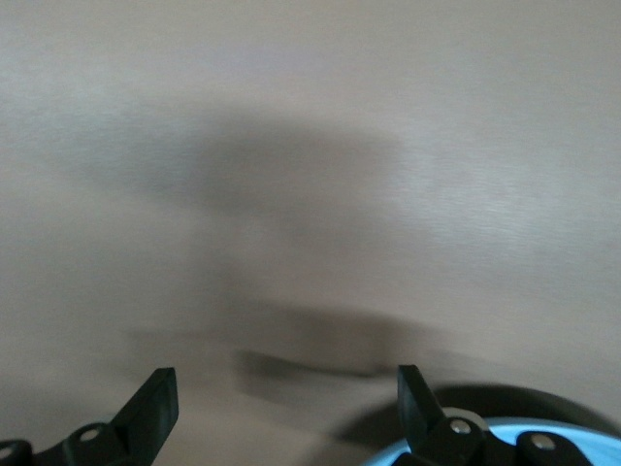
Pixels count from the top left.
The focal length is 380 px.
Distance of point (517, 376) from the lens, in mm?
Roughly 161 mm.

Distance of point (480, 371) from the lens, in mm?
Roughly 162 mm.

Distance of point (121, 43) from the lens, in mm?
Roughly 158 mm.

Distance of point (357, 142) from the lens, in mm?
Roughly 155 mm.

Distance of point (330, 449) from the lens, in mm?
Roughly 174 mm.

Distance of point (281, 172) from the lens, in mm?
Roughly 159 mm.

